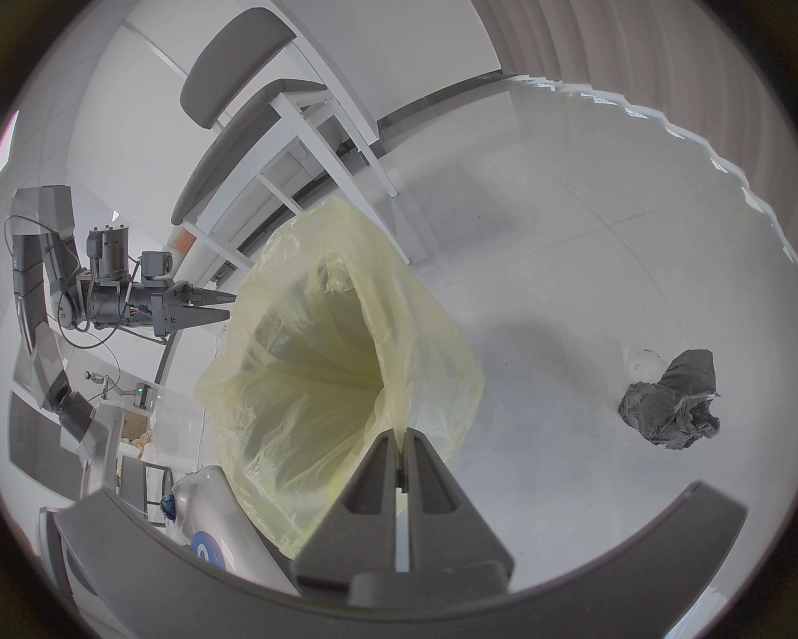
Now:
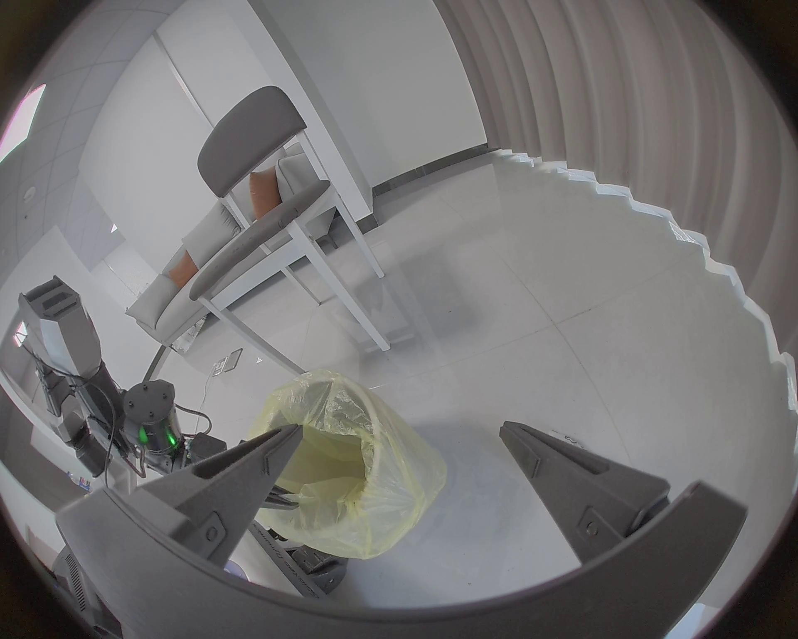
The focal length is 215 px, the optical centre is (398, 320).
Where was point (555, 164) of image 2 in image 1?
[578, 87]
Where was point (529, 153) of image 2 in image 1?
[548, 76]
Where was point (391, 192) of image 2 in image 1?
[394, 127]
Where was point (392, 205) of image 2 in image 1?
[397, 138]
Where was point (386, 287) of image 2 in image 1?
[400, 205]
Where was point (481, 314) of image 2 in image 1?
[517, 216]
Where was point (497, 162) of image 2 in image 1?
[513, 87]
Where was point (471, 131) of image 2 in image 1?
[482, 59]
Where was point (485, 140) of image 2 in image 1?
[498, 67]
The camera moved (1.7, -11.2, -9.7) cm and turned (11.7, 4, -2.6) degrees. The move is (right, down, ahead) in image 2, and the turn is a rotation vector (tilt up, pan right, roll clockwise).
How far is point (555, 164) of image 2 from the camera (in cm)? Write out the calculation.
Match in image 1: (578, 87)
Lens distortion: too large to triangulate
Depth ≈ 94.9 cm
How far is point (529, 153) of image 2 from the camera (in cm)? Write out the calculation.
Match in image 1: (548, 76)
Lens distortion: too large to triangulate
Depth ≈ 108.3 cm
